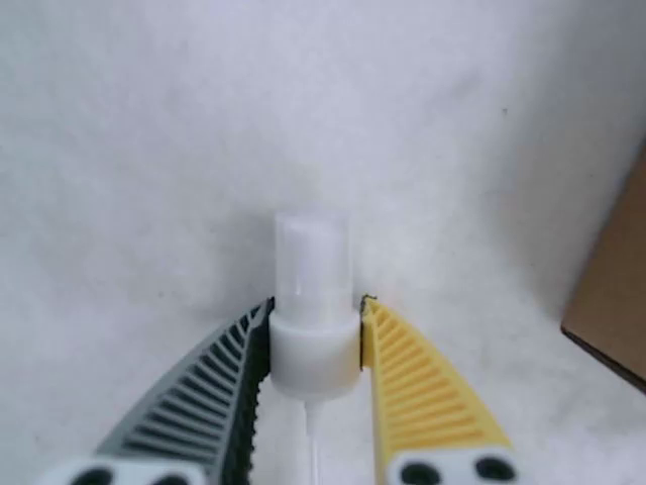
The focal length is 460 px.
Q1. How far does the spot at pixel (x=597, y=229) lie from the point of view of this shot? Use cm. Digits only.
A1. 13

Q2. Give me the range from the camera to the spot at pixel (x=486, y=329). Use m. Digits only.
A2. 0.14

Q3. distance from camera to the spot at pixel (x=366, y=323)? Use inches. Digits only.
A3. 5

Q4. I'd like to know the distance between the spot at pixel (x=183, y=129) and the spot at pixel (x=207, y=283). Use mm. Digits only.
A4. 42

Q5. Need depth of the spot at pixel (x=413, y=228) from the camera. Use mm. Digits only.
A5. 127

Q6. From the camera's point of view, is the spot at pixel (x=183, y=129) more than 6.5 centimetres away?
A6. yep

